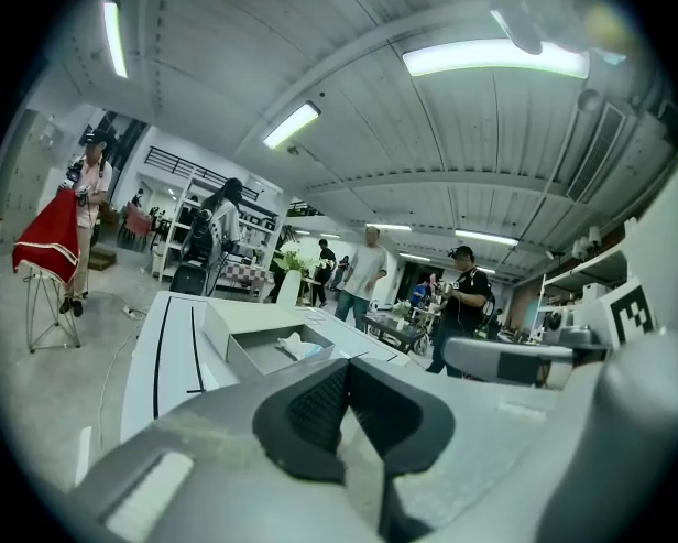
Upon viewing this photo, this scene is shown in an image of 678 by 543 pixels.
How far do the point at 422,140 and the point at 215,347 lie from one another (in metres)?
2.501

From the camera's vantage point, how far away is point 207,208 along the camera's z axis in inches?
45.34

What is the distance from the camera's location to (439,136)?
4.575ft

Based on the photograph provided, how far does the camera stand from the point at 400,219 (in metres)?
3.849

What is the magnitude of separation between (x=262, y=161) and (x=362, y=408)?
13.447 feet

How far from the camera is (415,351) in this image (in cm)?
271.6

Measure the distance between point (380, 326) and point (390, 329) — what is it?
120mm

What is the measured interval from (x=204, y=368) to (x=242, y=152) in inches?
154.65

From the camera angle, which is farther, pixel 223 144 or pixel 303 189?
pixel 303 189

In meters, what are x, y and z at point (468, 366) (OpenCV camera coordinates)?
(0.101, 0.075, 0.100)

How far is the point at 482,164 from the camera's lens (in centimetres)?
145.1

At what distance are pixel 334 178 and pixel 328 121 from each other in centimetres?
136.3

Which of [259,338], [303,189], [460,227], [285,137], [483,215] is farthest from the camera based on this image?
[303,189]

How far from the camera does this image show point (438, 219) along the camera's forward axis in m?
3.197

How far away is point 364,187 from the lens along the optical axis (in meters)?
2.788

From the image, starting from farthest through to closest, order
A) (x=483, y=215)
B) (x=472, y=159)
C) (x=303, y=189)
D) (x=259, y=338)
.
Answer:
(x=303, y=189) → (x=483, y=215) → (x=472, y=159) → (x=259, y=338)

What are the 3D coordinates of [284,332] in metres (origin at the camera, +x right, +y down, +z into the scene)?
(-0.148, 0.165, 0.426)

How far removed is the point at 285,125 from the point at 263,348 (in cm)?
230.9

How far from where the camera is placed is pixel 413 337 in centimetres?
142.6

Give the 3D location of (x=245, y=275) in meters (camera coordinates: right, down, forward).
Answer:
(-1.153, 0.053, 1.912)

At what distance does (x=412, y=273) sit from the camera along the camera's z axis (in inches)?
194.28

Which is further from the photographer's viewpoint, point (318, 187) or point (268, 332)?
point (318, 187)
